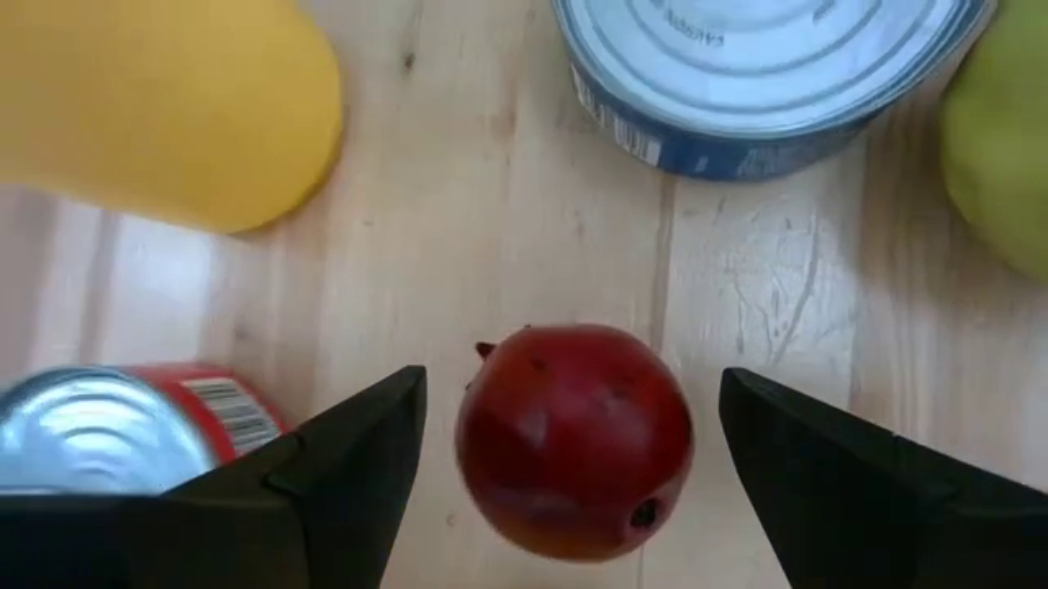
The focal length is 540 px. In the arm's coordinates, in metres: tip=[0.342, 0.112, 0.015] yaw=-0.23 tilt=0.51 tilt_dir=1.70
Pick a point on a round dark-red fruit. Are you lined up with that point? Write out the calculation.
Round dark-red fruit: at (572, 440)
Going straight down, the gripper lands at: (576, 388)
Gap right in the image ~ 0.002 m
Gap up in the image ~ -0.007 m
Image right, in the arm's axes = (cos(yaw), sin(yaw)) = (cos(-0.23), sin(-0.23)) = (0.974, -0.228)
Image up, in the arm's axes = (-sin(yaw), cos(yaw)) = (0.228, 0.974)
Move = gap right * image right + gap up * image up = 0.002 * (0.974, -0.228) + (-0.007) * (0.228, 0.974) = (0.000, -0.007) m
Target = tip + move = (0.342, 0.112) + (0.000, -0.007) = (0.342, 0.105) m
Distance to move = sqrt(0.000**2 + (-0.007)**2) = 0.007 m
Lined up (within 0.02 m)? 0.007 < 0.02, so yes
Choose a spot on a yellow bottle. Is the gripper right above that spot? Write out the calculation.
Yellow bottle: at (164, 107)
Going straight down, the gripper lands at: (576, 388)
Gap right in the image ~ -0.077 m
Gap up in the image ~ 0.055 m
Image right, in the arm's axes = (cos(yaw), sin(yaw)) = (cos(-0.23), sin(-0.23)) = (0.974, -0.228)
Image up, in the arm's axes = (-sin(yaw), cos(yaw)) = (0.228, 0.974)
Move = gap right * image right + gap up * image up = -0.077 * (0.974, -0.228) + 0.055 * (0.228, 0.974) = (-0.062, 0.071) m
Target = tip + move = (0.342, 0.112) + (-0.062, 0.071) = (0.280, 0.183) m
Distance to move = sqrt((-0.062)**2 + 0.071**2) = 0.094 m
Lined up (within 0.02 m)? 0.094 >= 0.02, so no
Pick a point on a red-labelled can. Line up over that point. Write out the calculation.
Red-labelled can: at (121, 434)
Going straight down, the gripper lands at: (576, 388)
Gap right in the image ~ -0.109 m
Gap up in the image ~ -0.012 m
Image right, in the arm's axes = (cos(yaw), sin(yaw)) = (cos(-0.23), sin(-0.23)) = (0.974, -0.228)
Image up, in the arm's axes = (-sin(yaw), cos(yaw)) = (0.228, 0.974)
Move = gap right * image right + gap up * image up = -0.109 * (0.974, -0.228) + (-0.012) * (0.228, 0.974) = (-0.109, 0.013) m
Target = tip + move = (0.342, 0.112) + (-0.109, 0.013) = (0.233, 0.125) m
Distance to move = sqrt((-0.109)**2 + 0.013**2) = 0.110 m
Already lined up (within 0.02 m)? 0.110 >= 0.02, so no
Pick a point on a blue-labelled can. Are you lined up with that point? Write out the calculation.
Blue-labelled can: at (770, 66)
Going straight down, the gripper lands at: (576, 388)
Gap right in the image ~ 0.040 m
Gap up in the image ~ 0.064 m
Image right, in the arm's axes = (cos(yaw), sin(yaw)) = (cos(-0.23), sin(-0.23)) = (0.974, -0.228)
Image up, in the arm's axes = (-sin(yaw), cos(yaw)) = (0.228, 0.974)
Move = gap right * image right + gap up * image up = 0.040 * (0.974, -0.228) + 0.064 * (0.228, 0.974) = (0.054, 0.053) m
Target = tip + move = (0.342, 0.112) + (0.054, 0.053) = (0.396, 0.165) m
Distance to move = sqrt(0.054**2 + 0.053**2) = 0.076 m
Lined up (within 0.02 m)? 0.076 >= 0.02, so no
